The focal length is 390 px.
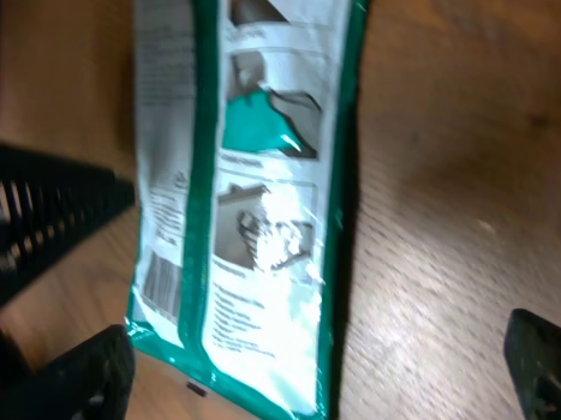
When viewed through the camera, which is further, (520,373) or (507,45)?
(507,45)

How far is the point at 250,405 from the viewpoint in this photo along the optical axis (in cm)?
18.5

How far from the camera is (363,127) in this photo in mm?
144

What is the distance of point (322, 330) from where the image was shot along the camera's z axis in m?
0.155

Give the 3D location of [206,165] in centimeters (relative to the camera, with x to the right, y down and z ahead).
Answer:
(-3.2, -2.0, 17.5)

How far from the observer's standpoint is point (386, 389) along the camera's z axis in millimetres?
152

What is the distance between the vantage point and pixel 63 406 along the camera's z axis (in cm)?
6.9

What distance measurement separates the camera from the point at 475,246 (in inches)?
4.91

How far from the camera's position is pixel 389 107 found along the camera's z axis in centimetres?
13.7

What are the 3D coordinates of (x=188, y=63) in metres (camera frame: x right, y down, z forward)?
(-0.041, -0.066, 0.179)

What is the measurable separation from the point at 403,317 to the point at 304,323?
0.039m

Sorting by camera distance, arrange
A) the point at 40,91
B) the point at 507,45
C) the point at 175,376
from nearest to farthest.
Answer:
the point at 507,45, the point at 175,376, the point at 40,91

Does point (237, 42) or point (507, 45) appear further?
point (237, 42)

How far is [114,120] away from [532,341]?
0.242 metres

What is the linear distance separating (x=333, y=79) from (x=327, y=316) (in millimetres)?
91

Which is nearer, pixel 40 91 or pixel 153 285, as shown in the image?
pixel 153 285

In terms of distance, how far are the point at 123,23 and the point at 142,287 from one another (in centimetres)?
15.0

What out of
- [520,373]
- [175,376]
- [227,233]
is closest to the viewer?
[520,373]

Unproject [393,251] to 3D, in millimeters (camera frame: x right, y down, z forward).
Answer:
(42, 15, 143)

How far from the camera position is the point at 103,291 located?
0.918 ft

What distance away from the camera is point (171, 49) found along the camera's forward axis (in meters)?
0.187

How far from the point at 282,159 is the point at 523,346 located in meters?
0.100

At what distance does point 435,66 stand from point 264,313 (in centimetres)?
11.5
